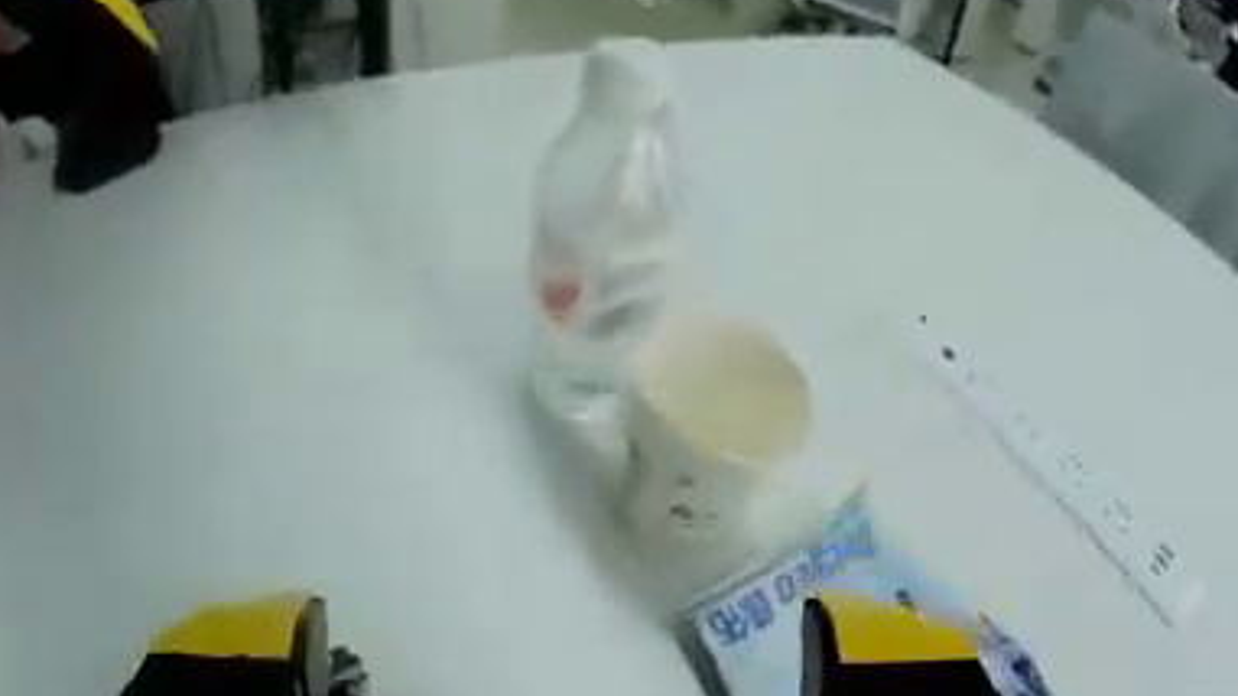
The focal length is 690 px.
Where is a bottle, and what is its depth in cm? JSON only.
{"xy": [609, 177], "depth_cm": 24.9}
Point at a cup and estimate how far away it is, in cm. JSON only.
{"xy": [716, 398], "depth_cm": 24.1}
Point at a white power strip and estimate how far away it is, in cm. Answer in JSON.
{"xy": [1106, 512], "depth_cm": 28.4}
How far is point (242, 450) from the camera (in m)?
0.297
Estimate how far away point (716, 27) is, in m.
3.447
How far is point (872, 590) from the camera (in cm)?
24.9
